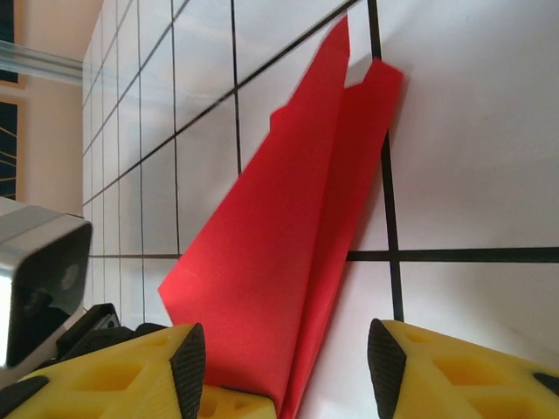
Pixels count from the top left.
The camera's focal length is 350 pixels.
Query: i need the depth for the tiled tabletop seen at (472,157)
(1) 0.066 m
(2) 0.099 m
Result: (2)
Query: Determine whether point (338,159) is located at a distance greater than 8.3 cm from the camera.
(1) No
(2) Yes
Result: (2)
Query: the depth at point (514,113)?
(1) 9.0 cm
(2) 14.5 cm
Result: (1)
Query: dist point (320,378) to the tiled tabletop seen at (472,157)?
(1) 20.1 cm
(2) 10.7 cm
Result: (2)
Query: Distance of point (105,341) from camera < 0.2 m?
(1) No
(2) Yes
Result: (2)
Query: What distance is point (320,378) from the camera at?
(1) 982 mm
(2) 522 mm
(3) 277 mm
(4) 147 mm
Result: (4)
